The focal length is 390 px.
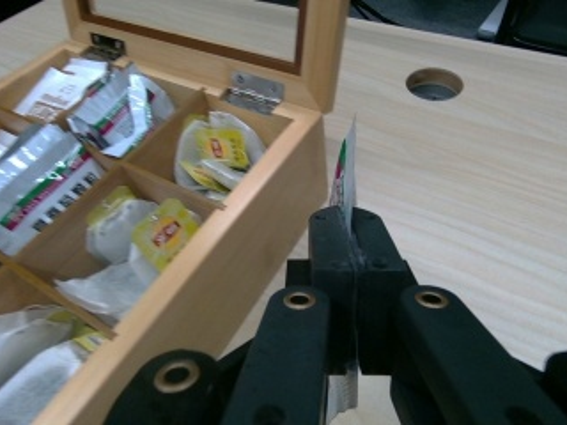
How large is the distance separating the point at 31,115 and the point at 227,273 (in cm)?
19.3

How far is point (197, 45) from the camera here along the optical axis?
249mm

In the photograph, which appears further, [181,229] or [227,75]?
[227,75]

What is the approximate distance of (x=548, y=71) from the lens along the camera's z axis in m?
0.328

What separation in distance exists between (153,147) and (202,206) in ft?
0.199

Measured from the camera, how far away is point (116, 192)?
212mm

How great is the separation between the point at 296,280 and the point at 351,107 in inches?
10.77

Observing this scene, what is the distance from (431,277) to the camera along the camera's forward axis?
22.6cm

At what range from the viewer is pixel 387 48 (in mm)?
380

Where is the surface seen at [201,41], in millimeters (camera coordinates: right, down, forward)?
(-52, -110, 250)

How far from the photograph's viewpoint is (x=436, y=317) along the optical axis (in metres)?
0.063

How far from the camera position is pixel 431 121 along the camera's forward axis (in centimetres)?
30.8

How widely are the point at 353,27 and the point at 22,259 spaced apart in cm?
37.6

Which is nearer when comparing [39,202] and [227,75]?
[39,202]

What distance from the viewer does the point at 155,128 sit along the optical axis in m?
0.233

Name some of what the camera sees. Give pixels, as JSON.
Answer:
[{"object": "flat tea sachet", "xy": [344, 174]}]

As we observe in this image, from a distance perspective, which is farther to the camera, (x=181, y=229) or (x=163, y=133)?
(x=163, y=133)

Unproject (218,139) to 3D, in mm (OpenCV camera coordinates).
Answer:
(-39, -45, 240)
